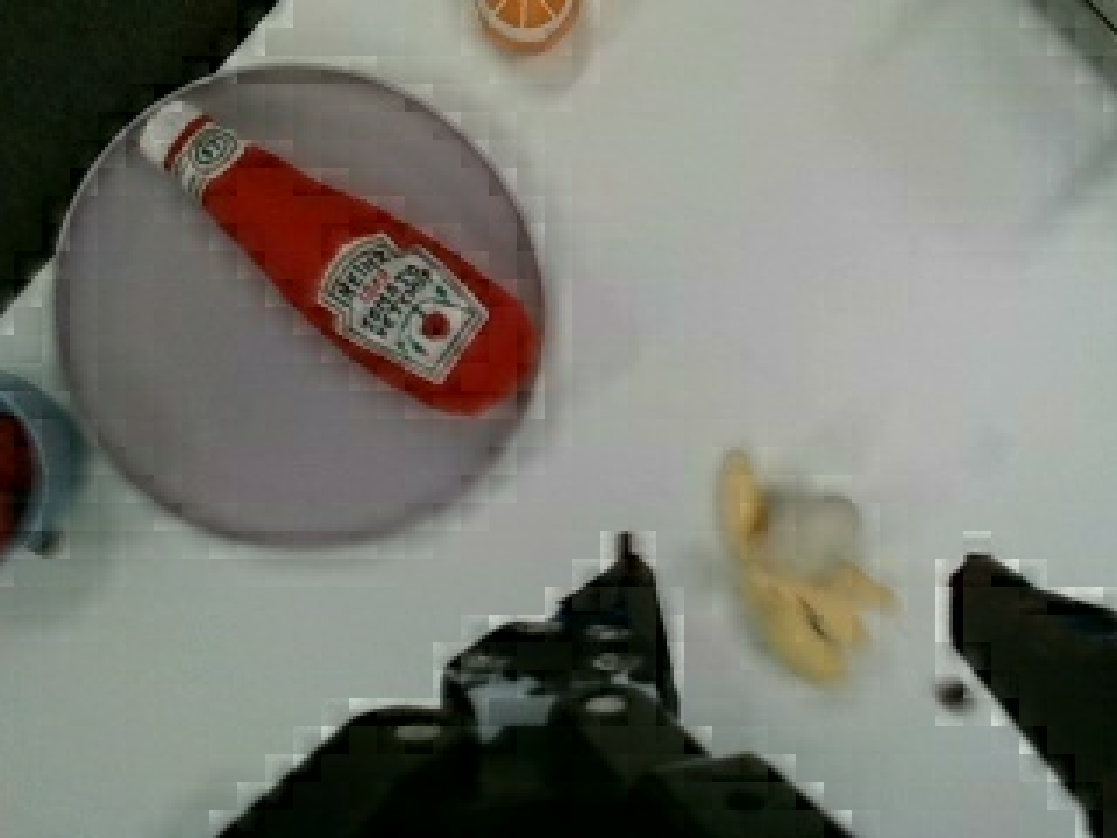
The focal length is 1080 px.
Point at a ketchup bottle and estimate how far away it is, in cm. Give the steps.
Position in the image: (389, 291)
Edges: (297, 309), (367, 205)
Apparent span = √((367 − 297)² + (309 − 205)²) = 125 px
Physical span ≈ 6.4 cm
Depth = focal length × physical span / apparent span = 1080 × 6.4 / 125 = 55.3 cm
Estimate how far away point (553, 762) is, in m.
0.10
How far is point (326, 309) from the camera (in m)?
0.55
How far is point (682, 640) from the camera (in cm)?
58.3
